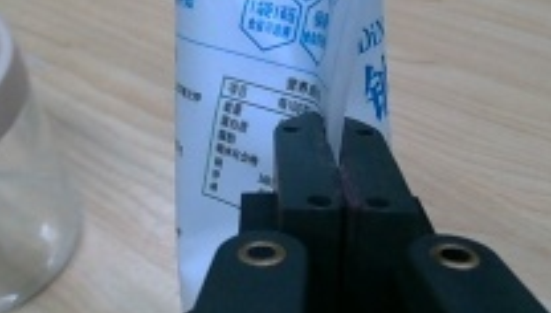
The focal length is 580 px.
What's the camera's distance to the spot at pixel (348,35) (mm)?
117

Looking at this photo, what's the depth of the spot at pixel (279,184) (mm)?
88

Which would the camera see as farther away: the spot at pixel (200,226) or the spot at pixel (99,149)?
spot at pixel (99,149)

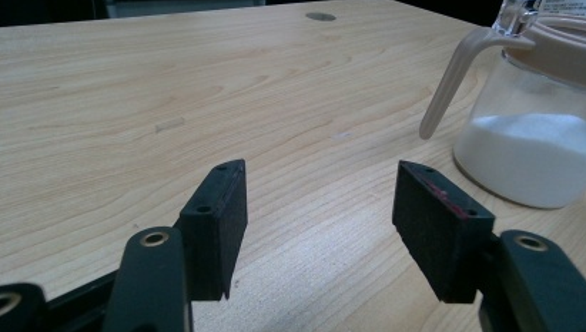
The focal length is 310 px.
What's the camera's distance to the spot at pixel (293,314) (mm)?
127

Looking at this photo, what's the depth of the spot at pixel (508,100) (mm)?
176

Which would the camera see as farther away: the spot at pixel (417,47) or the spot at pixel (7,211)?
spot at pixel (417,47)

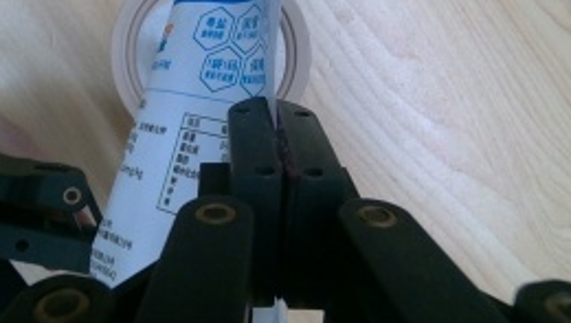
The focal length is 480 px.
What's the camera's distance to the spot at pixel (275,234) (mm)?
84

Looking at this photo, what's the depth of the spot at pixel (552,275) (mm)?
335

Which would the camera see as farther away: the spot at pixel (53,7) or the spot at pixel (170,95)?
spot at pixel (53,7)

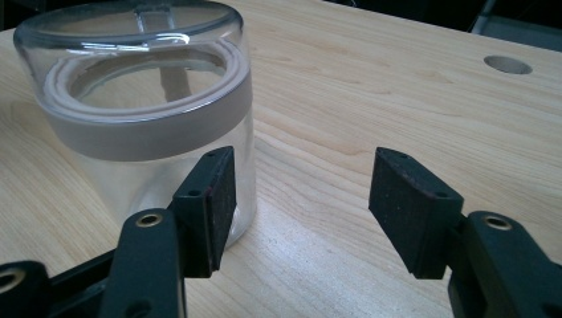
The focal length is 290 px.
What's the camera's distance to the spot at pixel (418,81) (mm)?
299

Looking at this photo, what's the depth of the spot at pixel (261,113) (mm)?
250

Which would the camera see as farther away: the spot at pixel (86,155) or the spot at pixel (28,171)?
spot at pixel (28,171)

